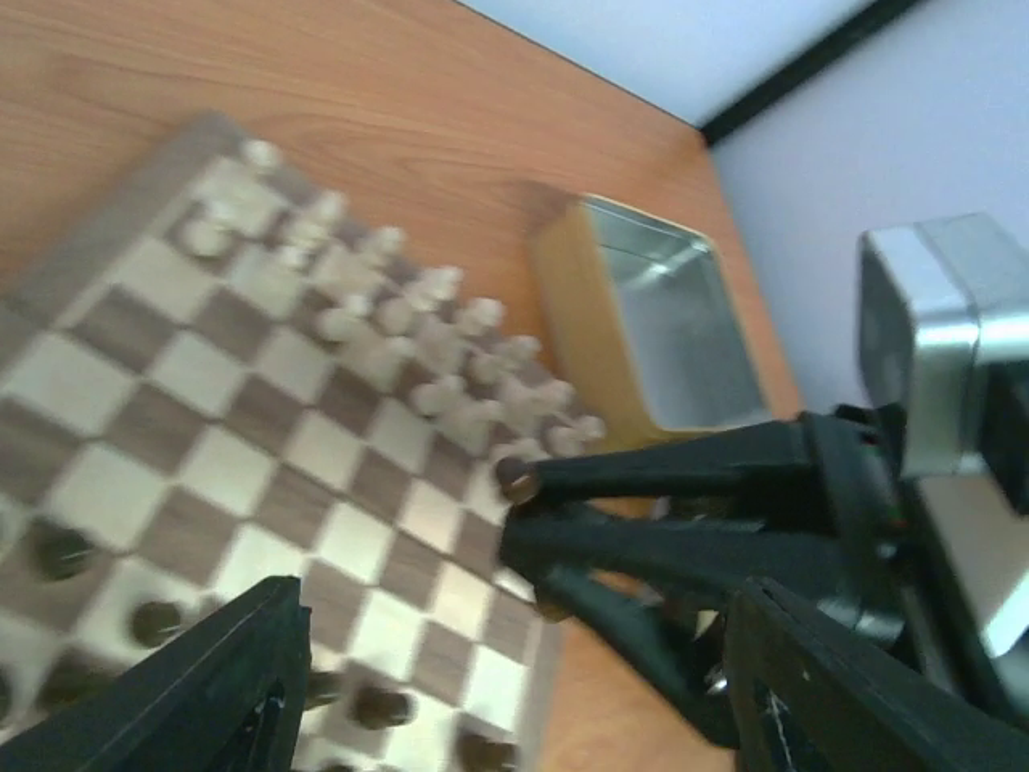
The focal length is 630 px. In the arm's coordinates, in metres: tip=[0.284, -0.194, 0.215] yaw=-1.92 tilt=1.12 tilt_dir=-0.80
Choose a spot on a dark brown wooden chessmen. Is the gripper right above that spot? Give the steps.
Dark brown wooden chessmen: pixel (380, 708)
Spot straight below the gripper: (174, 684)
Offset right in the picture ≈ 0.072 m
Offset up in the picture ≈ -0.005 m
Picture right, in the arm's axes = (cos(yaw), sin(yaw)) = (cos(-1.92), sin(-1.92)) = (-0.342, -0.940)
Picture up, in the arm's axes = (-sin(yaw), cos(yaw)) = (0.940, -0.342)
Move = offset right × picture right + offset up × picture up = 0.072 × (-0.342, -0.940) + (-0.005) × (0.940, -0.342) = (-0.029, -0.066) m
Goal = tip + move = (0.284, -0.194) + (-0.029, -0.066) = (0.255, -0.260) m
Distance to move = √((-0.029)² + (-0.066)²) = 0.072 m
Lined up (within 0.02 m)? 0.072 ≥ 0.02, so no
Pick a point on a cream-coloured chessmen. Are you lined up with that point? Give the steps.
Cream-coloured chessmen: pixel (566, 441)
Spot straight below the gripper: (174, 684)
Offset right in the picture ≈ 0.183 m
Offset up in the picture ≈ 0.141 m
Picture right, in the arm's axes = (cos(yaw), sin(yaw)) = (cos(-1.92), sin(-1.92)) = (-0.342, -0.940)
Picture up, in the arm's axes = (-sin(yaw), cos(yaw)) = (0.940, -0.342)
Move = offset right × picture right + offset up × picture up = 0.183 × (-0.342, -0.940) + 0.141 × (0.940, -0.342) = (0.070, -0.220) m
Goal = tip + move = (0.284, -0.194) + (0.070, -0.220) = (0.354, -0.414) m
Distance to move = √(0.070² + (-0.220)²) = 0.231 m
Lined up (within 0.02 m)? 0.231 ≥ 0.02, so no
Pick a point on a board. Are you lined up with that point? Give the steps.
Board: pixel (184, 425)
Spot straight below the gripper: (174, 684)
Offset right in the picture ≈ -0.020 m
Offset up in the picture ≈ 0.092 m
Picture right, in the arm's axes = (cos(yaw), sin(yaw)) = (cos(-1.92), sin(-1.92)) = (-0.342, -0.940)
Picture up, in the arm's axes = (-sin(yaw), cos(yaw)) = (0.940, -0.342)
Move = offset right × picture right + offset up × picture up = -0.020 × (-0.342, -0.940) + 0.092 × (0.940, -0.342) = (0.093, -0.013) m
Goal = tip + move = (0.284, -0.194) + (0.093, -0.013) = (0.377, -0.207) m
Distance to move = √(0.093² + (-0.013)²) = 0.094 m
Lined up (within 0.02 m)? 0.094 ≥ 0.02, so no
